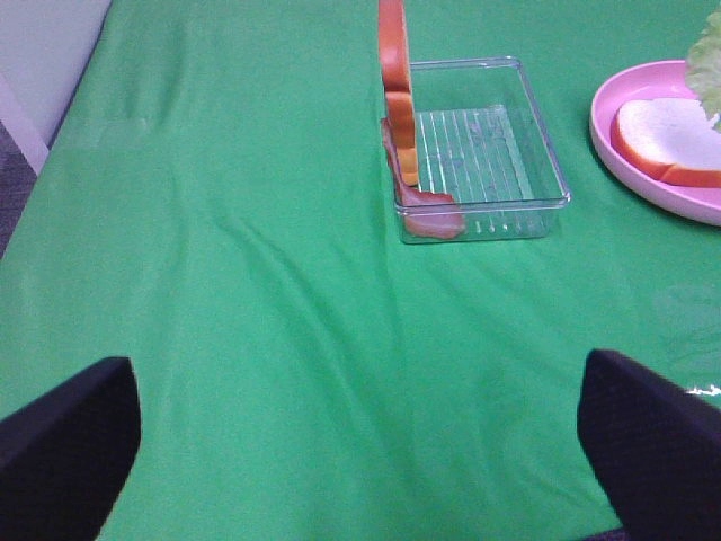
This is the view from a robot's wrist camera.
(1) Needed: the hand-frame displacement taking the fingertips to the lettuce @ (704, 55). Use inches. Number only. Use signs: + is right and down and forward.
Solution: (+10.0, -2.2, +12.6)
